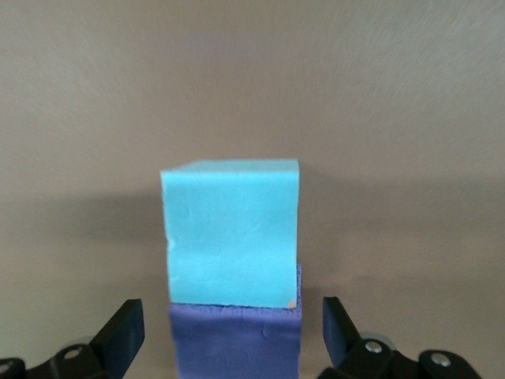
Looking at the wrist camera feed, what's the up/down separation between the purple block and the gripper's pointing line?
0.006 m down
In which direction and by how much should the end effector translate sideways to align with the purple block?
0.003 m to the left
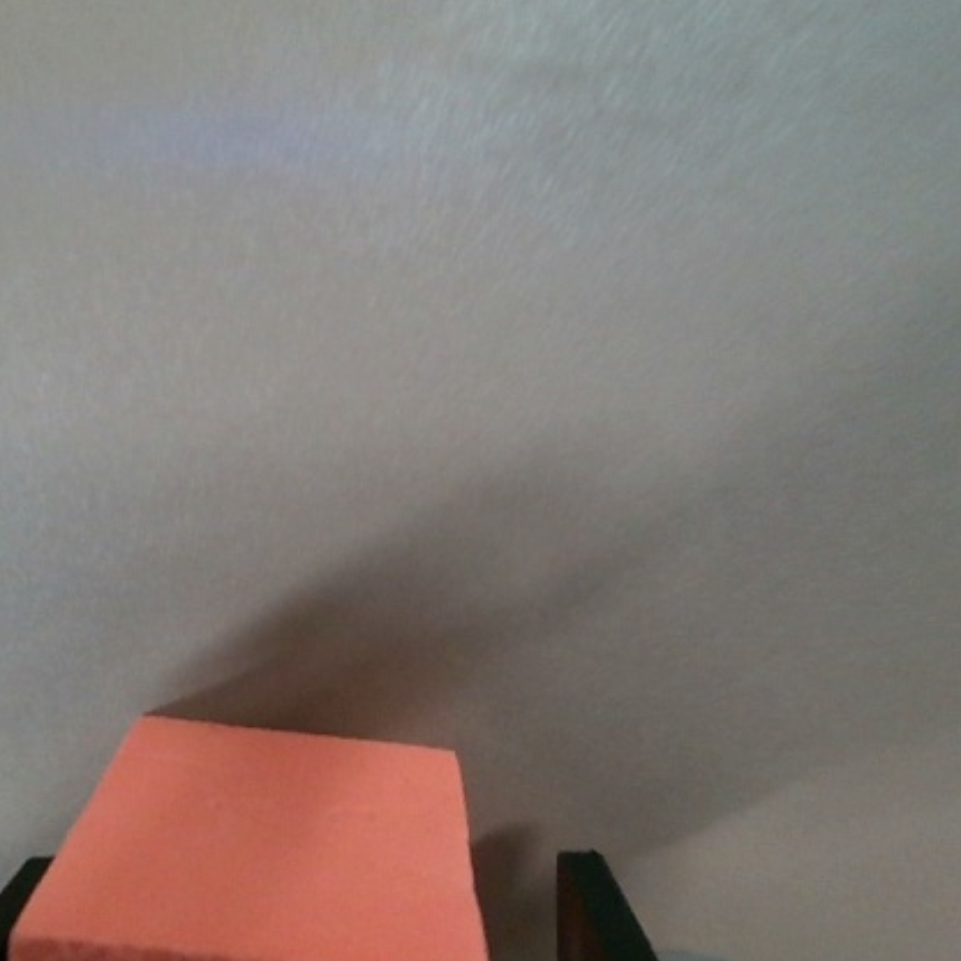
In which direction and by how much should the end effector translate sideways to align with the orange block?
0.006 m to the left
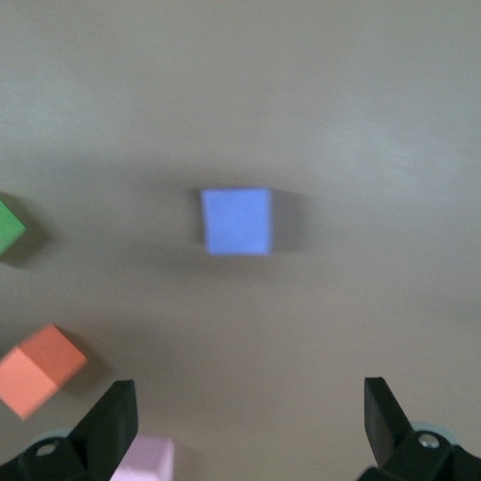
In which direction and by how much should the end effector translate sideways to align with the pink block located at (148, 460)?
0.136 m to the left
